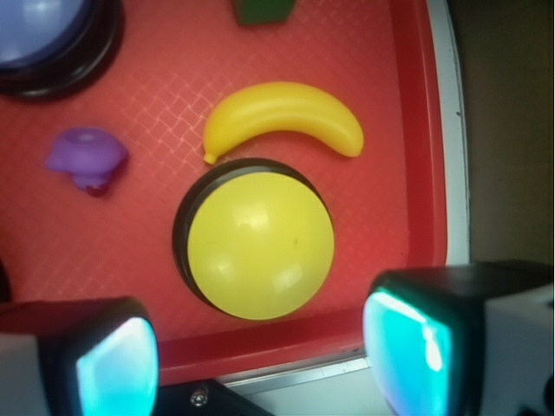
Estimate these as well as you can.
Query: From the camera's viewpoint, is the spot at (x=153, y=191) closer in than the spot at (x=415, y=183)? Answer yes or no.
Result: yes
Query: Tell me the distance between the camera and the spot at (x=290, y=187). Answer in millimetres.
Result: approximately 136 mm
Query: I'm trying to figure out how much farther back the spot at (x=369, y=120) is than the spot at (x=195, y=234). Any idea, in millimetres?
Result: approximately 50 mm
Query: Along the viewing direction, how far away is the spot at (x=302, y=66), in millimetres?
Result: approximately 166 mm
